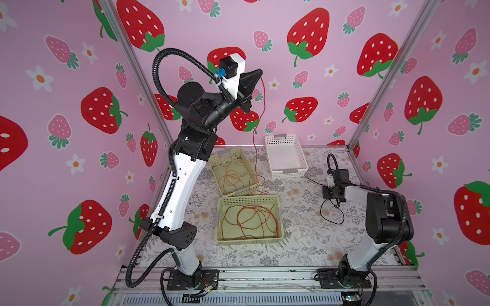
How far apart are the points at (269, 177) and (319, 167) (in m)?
0.31
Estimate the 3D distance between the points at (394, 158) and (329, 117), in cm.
40.2
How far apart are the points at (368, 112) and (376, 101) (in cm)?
7.5
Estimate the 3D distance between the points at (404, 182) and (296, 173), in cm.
48.3
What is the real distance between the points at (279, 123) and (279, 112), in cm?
8.2
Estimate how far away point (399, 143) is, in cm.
85.9
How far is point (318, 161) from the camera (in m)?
1.16
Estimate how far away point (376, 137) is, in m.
1.02
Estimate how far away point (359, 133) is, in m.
1.16
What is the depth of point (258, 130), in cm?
118.1
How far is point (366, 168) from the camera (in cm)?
111.7
